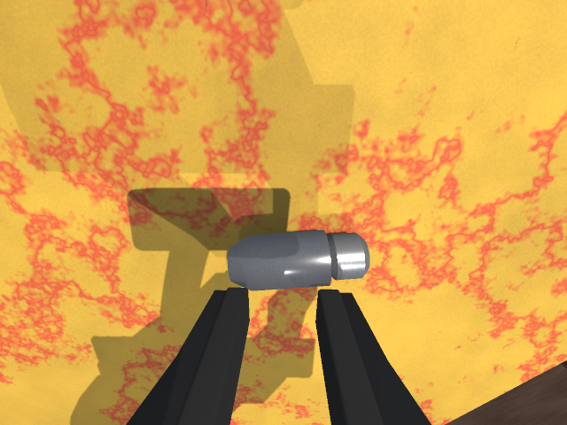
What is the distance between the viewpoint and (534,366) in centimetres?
12.0

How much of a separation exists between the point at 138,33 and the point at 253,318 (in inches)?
4.47

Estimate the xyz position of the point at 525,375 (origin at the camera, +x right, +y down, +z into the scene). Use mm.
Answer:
(129, 87, 122)

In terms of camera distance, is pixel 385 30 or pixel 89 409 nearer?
pixel 385 30

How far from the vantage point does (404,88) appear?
74mm

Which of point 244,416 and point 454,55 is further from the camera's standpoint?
point 244,416

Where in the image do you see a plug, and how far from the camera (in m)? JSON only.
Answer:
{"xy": [297, 259], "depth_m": 0.074}

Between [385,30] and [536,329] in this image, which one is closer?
[385,30]

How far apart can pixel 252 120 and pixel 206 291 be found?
0.243ft

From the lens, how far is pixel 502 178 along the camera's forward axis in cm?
8.5

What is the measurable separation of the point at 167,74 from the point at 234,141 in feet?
0.091

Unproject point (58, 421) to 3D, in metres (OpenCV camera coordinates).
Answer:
(-0.131, 0.121, 0.133)

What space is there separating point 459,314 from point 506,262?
0.031 metres

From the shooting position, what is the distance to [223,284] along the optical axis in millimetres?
100

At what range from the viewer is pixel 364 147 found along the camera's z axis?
0.080 metres

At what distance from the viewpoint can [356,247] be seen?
77 mm

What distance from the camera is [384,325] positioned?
0.109m

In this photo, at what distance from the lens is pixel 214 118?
0.077 meters
